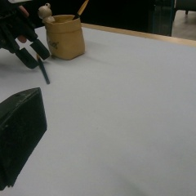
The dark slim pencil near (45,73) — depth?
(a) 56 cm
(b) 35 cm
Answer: b
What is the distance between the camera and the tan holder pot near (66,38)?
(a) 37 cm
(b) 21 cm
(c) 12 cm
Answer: a
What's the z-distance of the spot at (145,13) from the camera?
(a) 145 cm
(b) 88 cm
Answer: a
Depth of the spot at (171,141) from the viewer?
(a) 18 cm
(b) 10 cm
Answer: a
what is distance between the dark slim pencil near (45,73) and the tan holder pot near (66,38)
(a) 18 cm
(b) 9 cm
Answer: b
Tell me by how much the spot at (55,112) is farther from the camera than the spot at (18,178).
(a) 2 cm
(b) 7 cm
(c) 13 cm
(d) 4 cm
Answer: b
